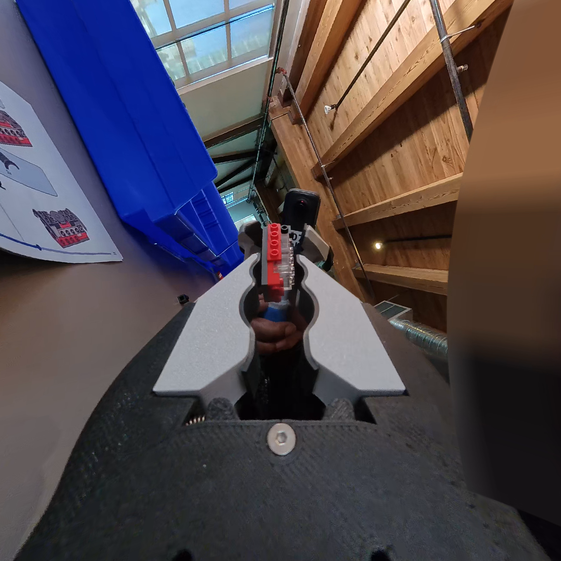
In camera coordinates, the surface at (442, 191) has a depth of 2.49 m.
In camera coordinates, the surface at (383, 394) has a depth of 0.06 m.
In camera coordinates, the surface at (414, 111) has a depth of 2.69 m.
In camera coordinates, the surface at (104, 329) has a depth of 0.14 m.
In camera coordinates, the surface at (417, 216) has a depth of 3.38 m.
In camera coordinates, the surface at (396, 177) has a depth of 3.39 m.
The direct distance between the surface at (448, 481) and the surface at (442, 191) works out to 3.13 m.
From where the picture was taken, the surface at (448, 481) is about 0.05 m away.
